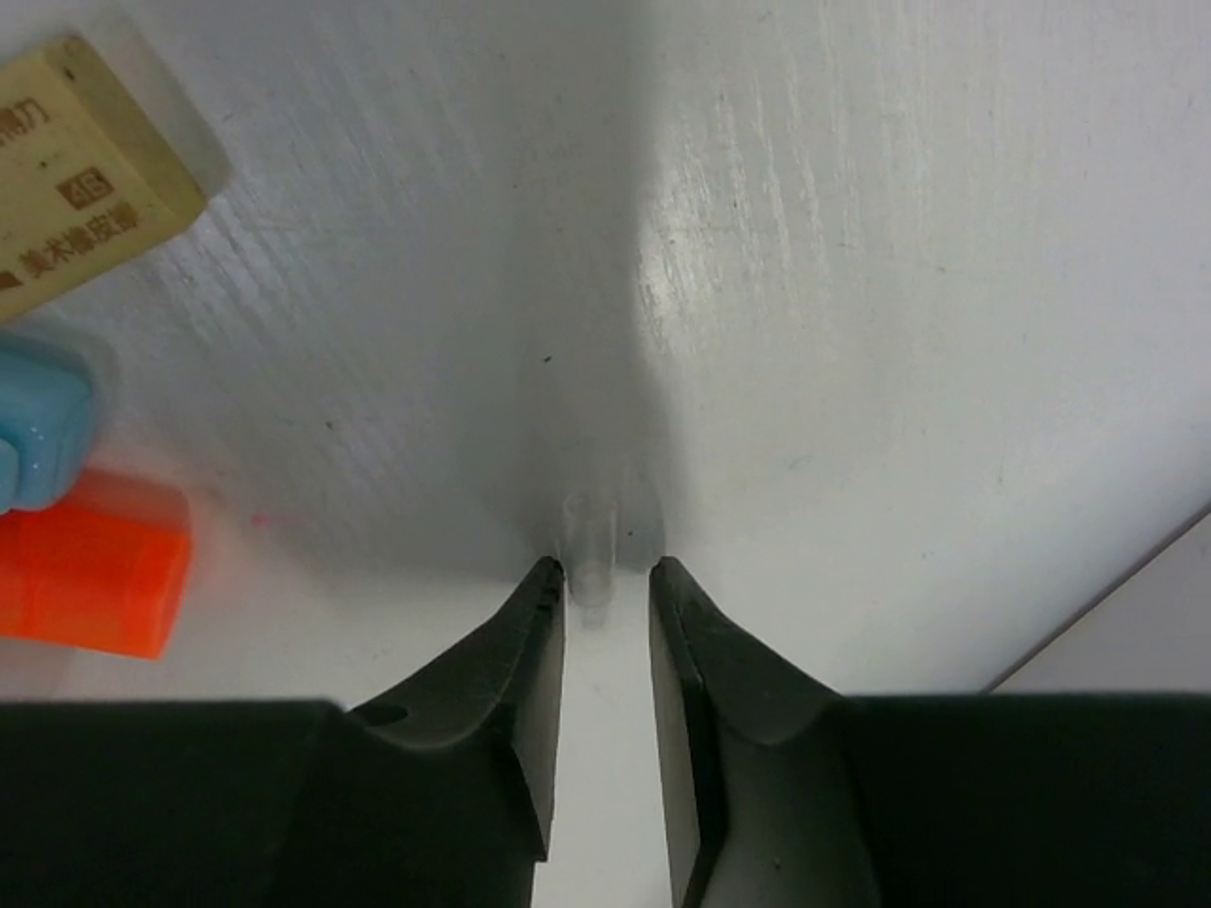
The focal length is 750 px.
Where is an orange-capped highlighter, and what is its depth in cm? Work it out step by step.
Pixel: (95, 566)
Opposite edges: (78, 645), (105, 473)
Span in pixels = sqrt((105 - 78)**2 + (645 - 473)**2) = 174 px
Real span ~ 2.9 cm
Depth = focal length * real span / span in pixels = 750 * 2.9 / 174 = 12.5 cm
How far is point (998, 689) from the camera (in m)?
0.20
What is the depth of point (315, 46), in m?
0.09
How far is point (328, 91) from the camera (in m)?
0.09
